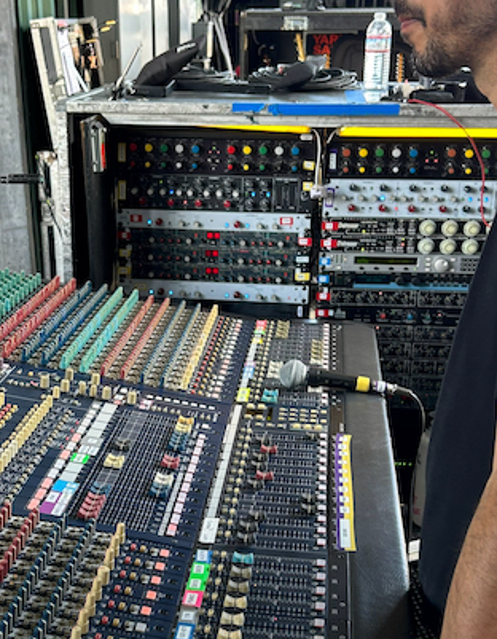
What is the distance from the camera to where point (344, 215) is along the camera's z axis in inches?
115

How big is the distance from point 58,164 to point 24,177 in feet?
0.66

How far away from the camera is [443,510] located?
4.03 ft

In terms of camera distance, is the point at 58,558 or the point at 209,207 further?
the point at 209,207

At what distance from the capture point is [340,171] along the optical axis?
2.90 m

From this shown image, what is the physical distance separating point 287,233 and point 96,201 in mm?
649

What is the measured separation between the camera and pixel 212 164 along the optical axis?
290 cm

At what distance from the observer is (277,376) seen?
2065 millimetres

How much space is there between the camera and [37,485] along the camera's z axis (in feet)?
4.90

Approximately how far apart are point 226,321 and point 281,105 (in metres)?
0.75

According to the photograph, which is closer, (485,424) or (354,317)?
(485,424)

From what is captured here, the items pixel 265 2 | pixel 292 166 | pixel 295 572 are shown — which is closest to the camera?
pixel 295 572

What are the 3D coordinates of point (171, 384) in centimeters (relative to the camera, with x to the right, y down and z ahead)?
(-18, 15, 194)

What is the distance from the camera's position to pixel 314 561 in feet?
4.57

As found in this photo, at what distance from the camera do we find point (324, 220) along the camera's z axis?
2934 mm

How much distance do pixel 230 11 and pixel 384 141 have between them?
6.92 meters

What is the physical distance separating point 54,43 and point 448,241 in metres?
1.78

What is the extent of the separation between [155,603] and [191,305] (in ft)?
5.72

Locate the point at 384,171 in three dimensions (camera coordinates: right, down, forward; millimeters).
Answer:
(447, -486, 2916)

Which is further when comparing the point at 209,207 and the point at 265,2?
the point at 265,2

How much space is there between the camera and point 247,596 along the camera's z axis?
1297 millimetres

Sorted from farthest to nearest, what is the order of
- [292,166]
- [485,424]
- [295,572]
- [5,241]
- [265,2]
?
[265,2]
[5,241]
[292,166]
[295,572]
[485,424]

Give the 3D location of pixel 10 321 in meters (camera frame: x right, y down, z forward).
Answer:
(-0.59, 0.00, 2.10)
